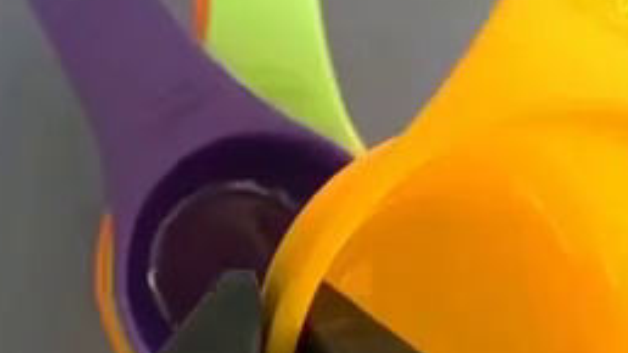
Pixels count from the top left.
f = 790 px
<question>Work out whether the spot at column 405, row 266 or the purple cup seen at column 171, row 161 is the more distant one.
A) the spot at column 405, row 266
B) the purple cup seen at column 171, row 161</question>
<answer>B</answer>
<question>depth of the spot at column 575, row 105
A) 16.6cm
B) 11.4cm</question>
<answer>B</answer>
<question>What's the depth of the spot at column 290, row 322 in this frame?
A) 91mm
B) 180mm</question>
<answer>A</answer>
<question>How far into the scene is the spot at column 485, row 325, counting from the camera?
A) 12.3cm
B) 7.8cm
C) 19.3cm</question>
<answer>A</answer>
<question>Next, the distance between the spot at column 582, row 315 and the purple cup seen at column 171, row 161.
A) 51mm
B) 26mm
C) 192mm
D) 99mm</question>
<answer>D</answer>
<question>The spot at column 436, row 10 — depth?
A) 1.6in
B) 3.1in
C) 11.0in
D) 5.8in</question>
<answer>C</answer>
